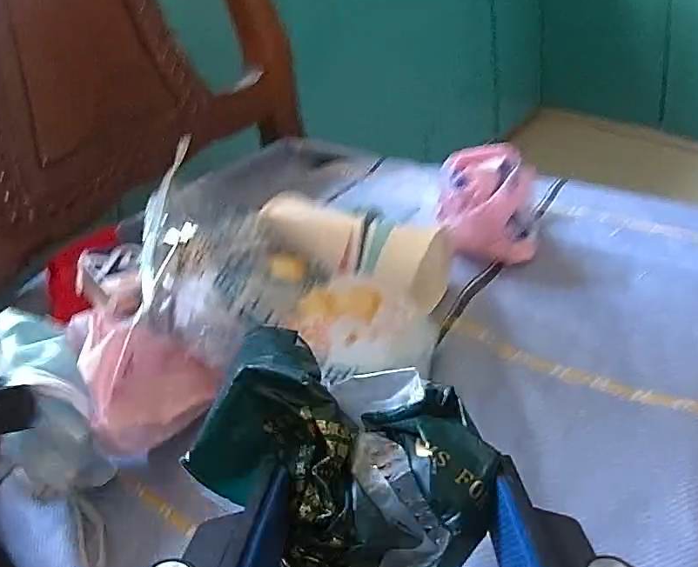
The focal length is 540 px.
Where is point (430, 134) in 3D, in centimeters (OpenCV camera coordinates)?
(19.2, -36.5, 125.9)

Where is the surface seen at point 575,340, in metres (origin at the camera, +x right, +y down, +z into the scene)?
(0.116, 0.028, 0.255)

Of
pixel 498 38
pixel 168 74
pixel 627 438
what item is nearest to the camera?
pixel 627 438

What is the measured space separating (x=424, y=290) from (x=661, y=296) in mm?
140

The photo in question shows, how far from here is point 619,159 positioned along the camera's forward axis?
1.427 m

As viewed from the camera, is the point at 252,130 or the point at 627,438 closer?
the point at 627,438

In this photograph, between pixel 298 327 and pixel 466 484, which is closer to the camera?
pixel 466 484

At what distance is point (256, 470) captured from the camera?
0.113 metres

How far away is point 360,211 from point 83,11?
0.885 ft

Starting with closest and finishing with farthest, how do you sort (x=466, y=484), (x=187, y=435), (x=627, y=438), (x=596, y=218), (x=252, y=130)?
(x=466, y=484) → (x=627, y=438) → (x=187, y=435) → (x=596, y=218) → (x=252, y=130)

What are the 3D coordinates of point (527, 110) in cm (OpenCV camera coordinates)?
(58.3, -59.2, 165.6)

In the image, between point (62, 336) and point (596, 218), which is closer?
point (62, 336)

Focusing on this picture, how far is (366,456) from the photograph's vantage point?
0.368ft

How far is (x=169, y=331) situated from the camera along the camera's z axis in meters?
0.230

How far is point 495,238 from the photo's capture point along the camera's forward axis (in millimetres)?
311

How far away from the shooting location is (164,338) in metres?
0.234

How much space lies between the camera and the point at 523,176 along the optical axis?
1.022 feet

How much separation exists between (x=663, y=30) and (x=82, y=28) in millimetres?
1632

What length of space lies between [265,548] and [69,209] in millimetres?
322

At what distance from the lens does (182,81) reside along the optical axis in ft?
1.304

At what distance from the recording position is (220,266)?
0.643ft

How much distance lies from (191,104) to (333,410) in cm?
36.3

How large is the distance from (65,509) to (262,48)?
40.9 cm
